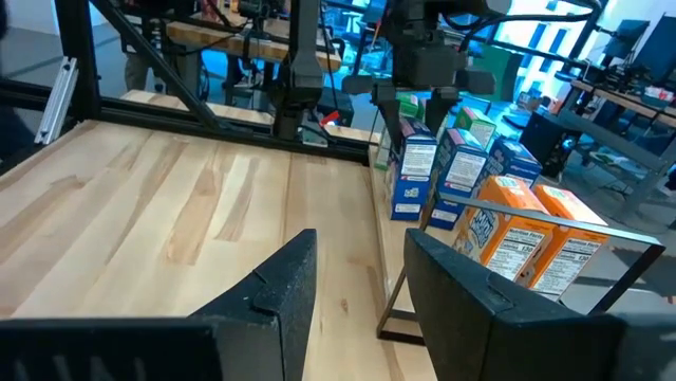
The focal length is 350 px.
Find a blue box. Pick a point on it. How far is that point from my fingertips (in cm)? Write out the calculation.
Where the fingertips would meet: pixel (369, 247), depth ≈ 10.9 cm
Blue box: pixel (409, 165), depth ≈ 43.0 cm
Ahead = object depth − fingertip depth = 43.0 − 10.9 = 32.1 cm
Right of the fingertips ≈ 8.1 cm
Down from the fingertips ≈ -4.7 cm
Total distance = √(ahead² + right² + down²) = √(32.1² + 8.1² + (-4.7)²) = 33.4 cm
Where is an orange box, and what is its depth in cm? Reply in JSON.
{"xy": [501, 238], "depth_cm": 32.5}
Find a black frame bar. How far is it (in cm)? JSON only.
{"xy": [656, 249], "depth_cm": 29.0}
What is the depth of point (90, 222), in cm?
40.9
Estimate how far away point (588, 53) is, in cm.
365.1
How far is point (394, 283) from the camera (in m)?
0.375
